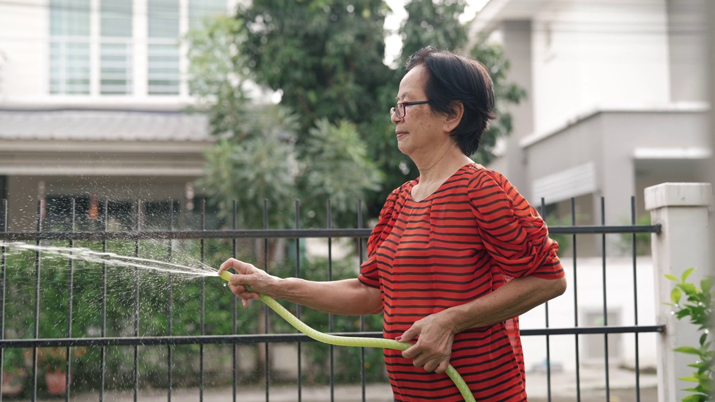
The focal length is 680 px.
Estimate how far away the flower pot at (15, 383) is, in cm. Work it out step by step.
Endpoints: (13, 368), (13, 395)
Physical size ≈ 34.0 cm
Size in the image = 395 - 368 = 27 px
Depth = focal length * physical size / size in the image = 680 * 34.0 / 27 = 856.3 cm
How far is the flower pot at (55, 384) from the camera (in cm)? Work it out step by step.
Endpoints: (56, 370), (56, 395)
Physical size ≈ 30.3 cm
Size in the image = 395 - 370 = 25 px
Depth = focal length * physical size / size in the image = 680 * 30.3 / 25 = 824.2 cm
